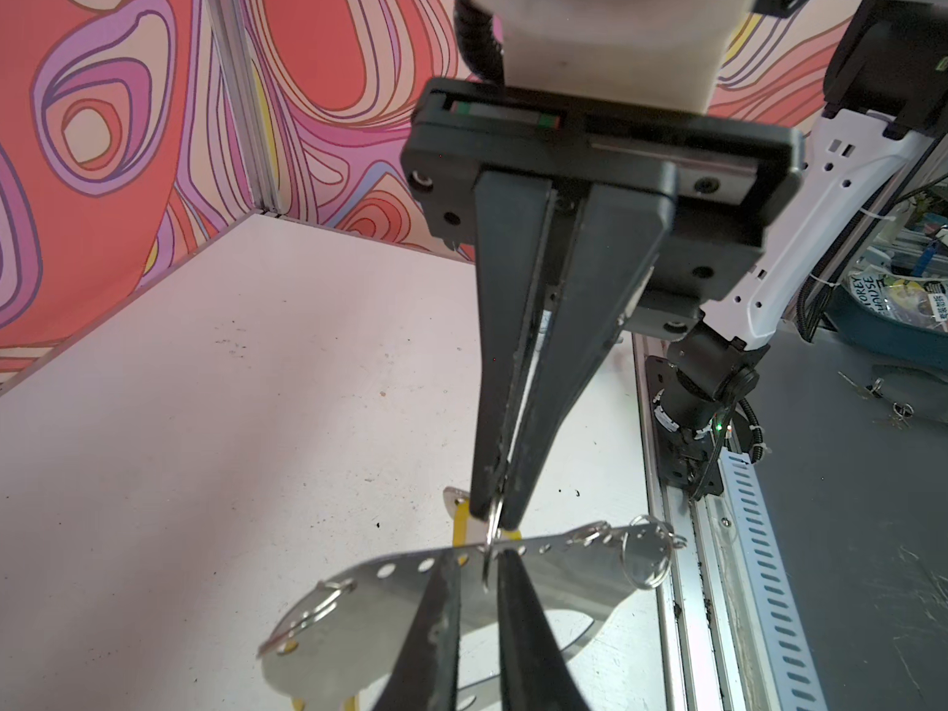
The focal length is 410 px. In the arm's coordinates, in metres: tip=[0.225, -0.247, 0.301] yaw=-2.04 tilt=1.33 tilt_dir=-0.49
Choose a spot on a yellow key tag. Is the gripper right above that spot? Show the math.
Yellow key tag: pixel (462, 527)
Going straight down, the gripper lands: below the picture
Error right in the picture: about -0.003 m
Error up in the picture: about 0.014 m
Picture right, in the arm's axes = (cos(yaw), sin(yaw)) = (cos(-2.04), sin(-2.04)) = (-0.452, -0.892)
Picture up, in the arm's axes = (-sin(yaw), cos(yaw)) = (0.892, -0.452)
Move = error right * picture right + error up * picture up = -0.003 * (-0.452, -0.892) + 0.014 * (0.892, -0.452) = (0.014, -0.004) m
New position = tip + move = (0.225, -0.247) + (0.014, -0.004) = (0.239, -0.251) m
Length of the move = sqrt(0.014^2 + (-0.004)^2) = 0.015 m
Lined up (within 0.02 m)? 0.015 < 0.02, so yes
